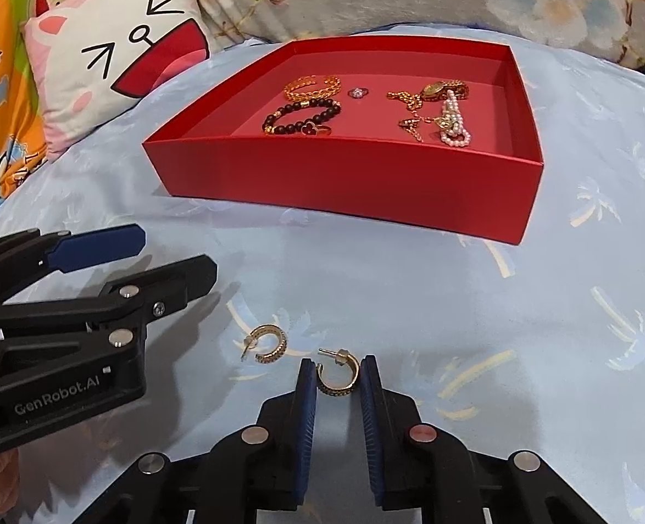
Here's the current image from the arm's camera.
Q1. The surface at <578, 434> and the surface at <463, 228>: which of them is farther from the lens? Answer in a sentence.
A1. The more distant is the surface at <463, 228>.

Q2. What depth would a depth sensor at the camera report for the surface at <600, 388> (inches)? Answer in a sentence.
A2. I'd say 3.8 inches.

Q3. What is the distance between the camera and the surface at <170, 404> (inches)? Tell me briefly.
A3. Approximately 5.0 inches.

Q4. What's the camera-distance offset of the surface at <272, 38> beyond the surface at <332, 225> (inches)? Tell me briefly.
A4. Estimated 14.0 inches.

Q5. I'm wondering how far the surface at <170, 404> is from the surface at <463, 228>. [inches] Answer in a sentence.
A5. I get 6.3 inches.

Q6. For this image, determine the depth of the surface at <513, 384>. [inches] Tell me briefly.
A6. Somewhere near 4.3 inches.

